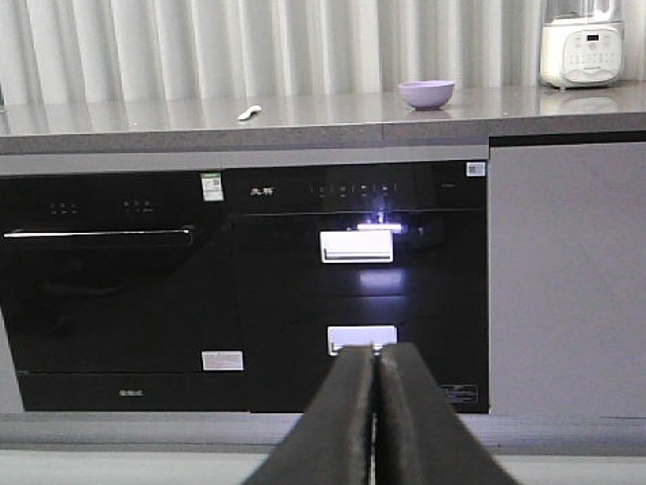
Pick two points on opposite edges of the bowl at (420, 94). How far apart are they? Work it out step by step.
Real size ≈ 11.1 cm
Opposite edges: (402, 94), (451, 94)
Apparent size = 451 - 402 = 49 px
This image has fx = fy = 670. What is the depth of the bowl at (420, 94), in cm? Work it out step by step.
Depth = focal length · real size / apparent size = 670 · 11.1 / 49 = 151.8 cm
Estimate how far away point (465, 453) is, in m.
0.08
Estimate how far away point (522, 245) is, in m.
1.47
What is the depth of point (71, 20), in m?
2.08
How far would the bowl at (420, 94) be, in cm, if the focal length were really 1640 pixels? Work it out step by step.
Depth = focal length · real size / apparent size = 1640 · 11.1 / 49 = 371.5 cm
